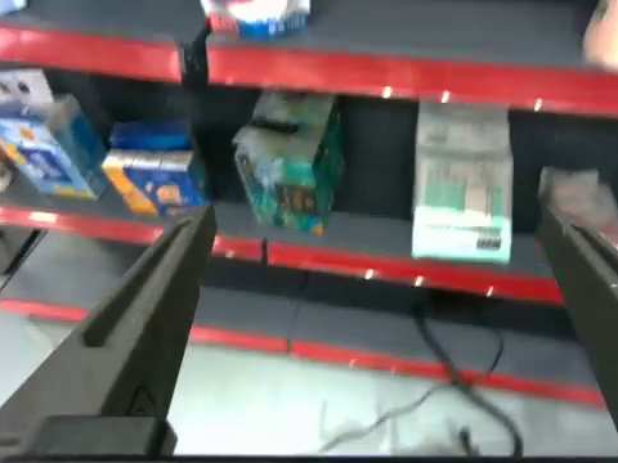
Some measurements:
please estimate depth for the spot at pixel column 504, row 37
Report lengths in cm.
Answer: 45.6 cm
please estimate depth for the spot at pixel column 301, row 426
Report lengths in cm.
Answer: 101.7 cm
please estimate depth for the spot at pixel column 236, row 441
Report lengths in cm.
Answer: 101.5 cm
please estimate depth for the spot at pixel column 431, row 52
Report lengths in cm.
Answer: 44.7 cm
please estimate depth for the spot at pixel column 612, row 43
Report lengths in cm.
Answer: 39.9 cm
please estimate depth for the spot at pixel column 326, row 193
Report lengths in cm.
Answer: 76.9 cm
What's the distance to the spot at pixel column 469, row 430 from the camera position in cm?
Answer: 97.8 cm
